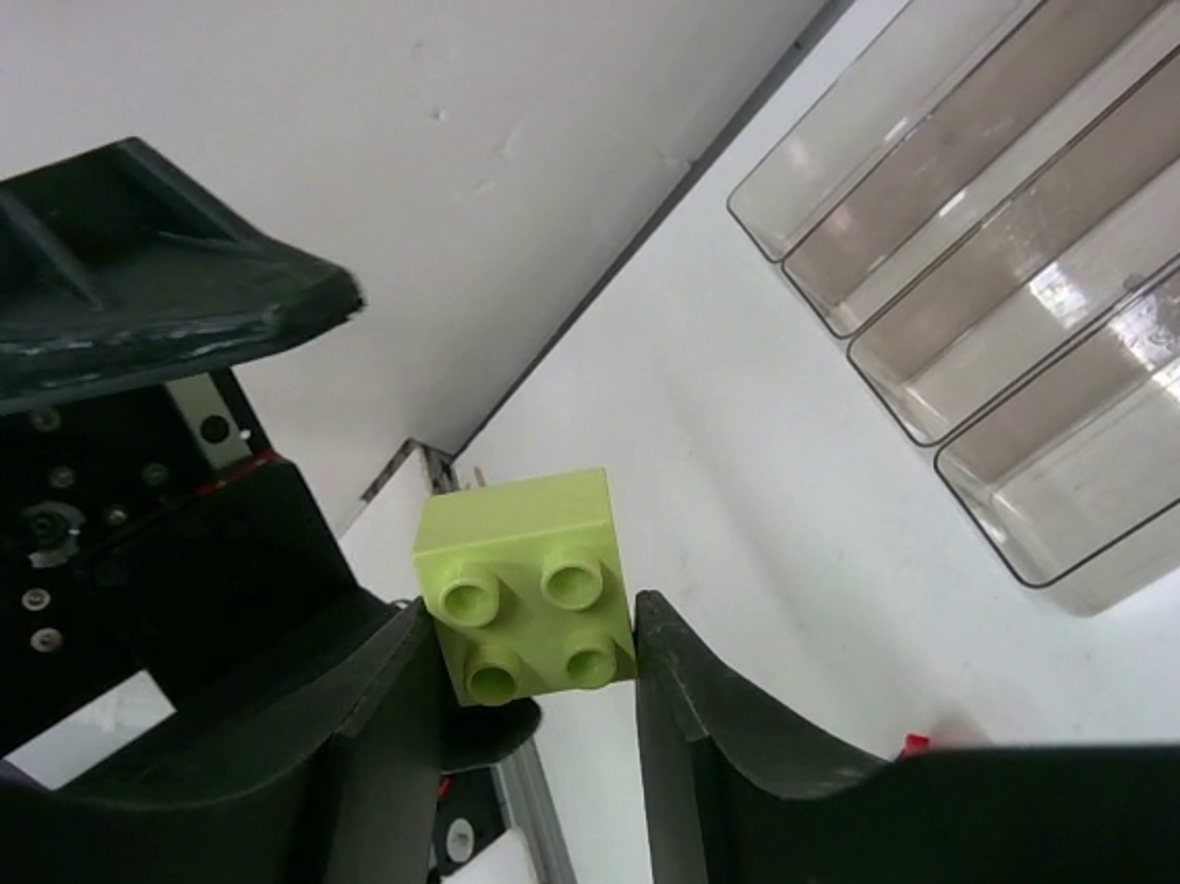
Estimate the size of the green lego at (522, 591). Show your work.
Actual span ≈ 3.5 cm
Edges: (504, 484), (539, 692)
Span in the image = √((539 - 504)² + (692 - 484)²) = 211 px
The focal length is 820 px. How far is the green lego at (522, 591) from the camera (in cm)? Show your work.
Distance = focal length · actual span / span in the image = 820 · 3.5 / 211 = 13.6 cm
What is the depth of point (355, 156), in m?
0.623
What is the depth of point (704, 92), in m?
0.688
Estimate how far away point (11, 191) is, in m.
0.136
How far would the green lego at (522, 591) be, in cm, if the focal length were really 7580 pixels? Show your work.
Distance = focal length · actual span / span in the image = 7580 · 3.5 / 211 = 125.7 cm
